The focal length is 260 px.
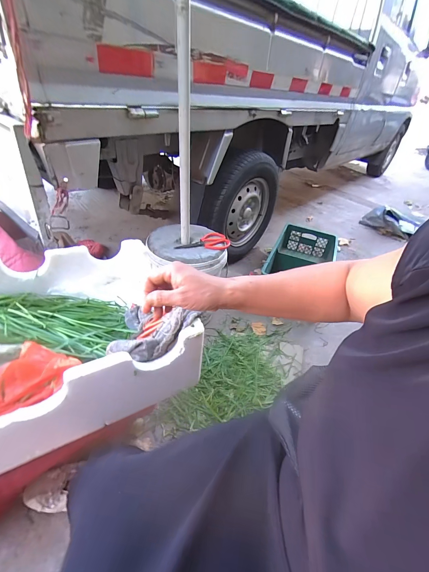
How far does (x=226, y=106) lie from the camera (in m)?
0.967

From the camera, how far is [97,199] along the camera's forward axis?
2.002 metres

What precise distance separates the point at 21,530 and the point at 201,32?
1.481 metres

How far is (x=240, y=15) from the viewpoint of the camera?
2.723ft

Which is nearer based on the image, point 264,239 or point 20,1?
point 20,1

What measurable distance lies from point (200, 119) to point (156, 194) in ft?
4.350

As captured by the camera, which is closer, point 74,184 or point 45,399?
point 45,399

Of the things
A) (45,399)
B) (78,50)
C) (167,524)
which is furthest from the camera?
(78,50)

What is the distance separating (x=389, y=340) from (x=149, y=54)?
860 millimetres

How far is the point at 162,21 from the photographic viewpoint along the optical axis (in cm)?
71.7

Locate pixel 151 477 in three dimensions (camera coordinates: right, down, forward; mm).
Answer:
(-78, 238, 318)

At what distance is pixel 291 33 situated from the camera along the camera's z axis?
1043mm

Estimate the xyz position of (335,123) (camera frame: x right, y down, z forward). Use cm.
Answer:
(81.5, -108.8, 176.5)

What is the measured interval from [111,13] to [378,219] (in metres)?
2.156

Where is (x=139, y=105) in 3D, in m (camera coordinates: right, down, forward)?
(-0.208, -0.499, 0.736)

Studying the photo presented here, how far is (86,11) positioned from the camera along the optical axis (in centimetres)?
56.4

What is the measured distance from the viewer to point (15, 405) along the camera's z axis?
0.395m

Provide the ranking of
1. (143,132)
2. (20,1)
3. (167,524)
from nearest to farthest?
(167,524) < (20,1) < (143,132)

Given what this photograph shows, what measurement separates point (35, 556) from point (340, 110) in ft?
7.957

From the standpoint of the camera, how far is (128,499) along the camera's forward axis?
0.299 meters

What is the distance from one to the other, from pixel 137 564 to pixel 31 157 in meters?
0.794

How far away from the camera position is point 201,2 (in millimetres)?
731

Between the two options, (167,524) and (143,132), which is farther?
(143,132)
